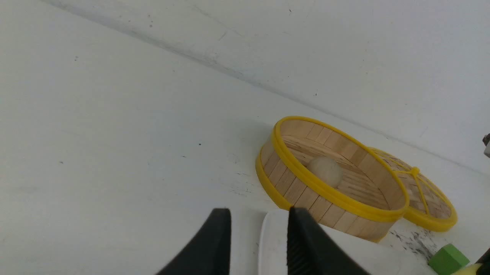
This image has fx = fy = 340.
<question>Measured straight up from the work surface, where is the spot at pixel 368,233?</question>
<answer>The spot at pixel 368,233 is 0.02 m above the work surface.</answer>
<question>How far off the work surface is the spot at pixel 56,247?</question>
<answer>Relative to the work surface, the height of the spot at pixel 56,247 is 0.00 m.</answer>
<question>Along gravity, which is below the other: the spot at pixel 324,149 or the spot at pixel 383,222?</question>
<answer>Of the spot at pixel 324,149 and the spot at pixel 383,222, the spot at pixel 324,149 is lower.</answer>
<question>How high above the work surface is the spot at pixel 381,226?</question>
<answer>Measured up from the work surface, the spot at pixel 381,226 is at 0.04 m.</answer>
